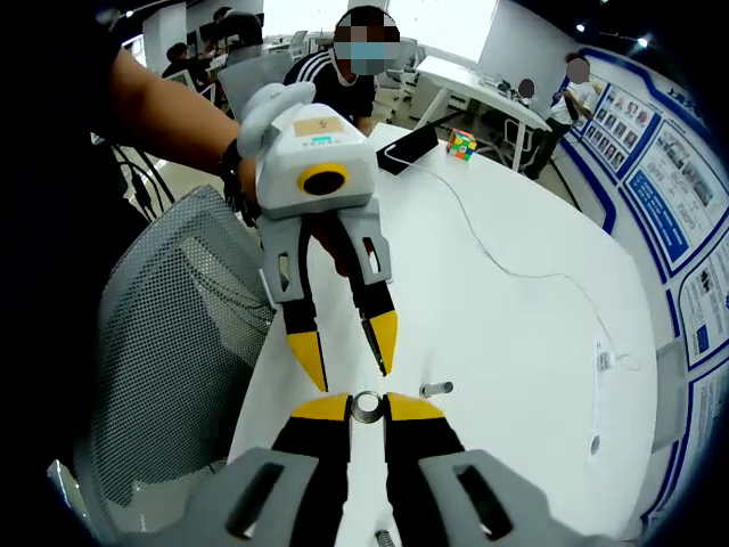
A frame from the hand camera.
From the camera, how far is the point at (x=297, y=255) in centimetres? ~15.4 cm
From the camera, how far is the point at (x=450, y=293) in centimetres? ~31.7 cm
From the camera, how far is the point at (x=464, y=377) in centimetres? ~26.3 cm
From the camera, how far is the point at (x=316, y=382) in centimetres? ~14.9 cm
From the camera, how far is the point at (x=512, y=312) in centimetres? ~31.7 cm
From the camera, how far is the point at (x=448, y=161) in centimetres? ~49.4 cm
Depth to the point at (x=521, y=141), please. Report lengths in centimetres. ~141.0 cm
